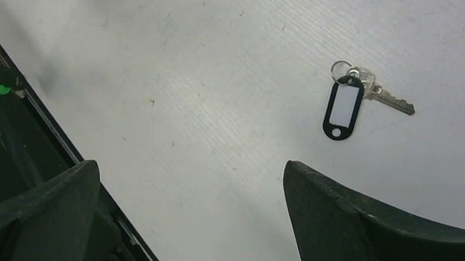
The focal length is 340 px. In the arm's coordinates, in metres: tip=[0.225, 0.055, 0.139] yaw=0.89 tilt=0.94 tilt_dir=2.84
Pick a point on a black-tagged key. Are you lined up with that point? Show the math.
Black-tagged key: pixel (348, 91)
Spot straight below the gripper: (272, 145)
Offset right in the picture ~ 0.056 m
Offset up in the picture ~ 0.043 m
Picture right, in the arm's axes = (cos(yaw), sin(yaw)) = (cos(0.89), sin(0.89)) = (0.629, 0.777)
Picture up, in the arm's axes = (-sin(yaw), cos(yaw)) = (-0.777, 0.629)
Move = offset right * picture right + offset up * picture up = 0.056 * (0.629, 0.777) + 0.043 * (-0.777, 0.629) = (0.002, 0.071) m
Goal = tip + move = (0.225, 0.055) + (0.002, 0.071) = (0.227, 0.126) m
Length of the move = sqrt(0.002**2 + 0.071**2) = 0.071 m
Lined up (within 0.02 m)? 0.071 >= 0.02, so no
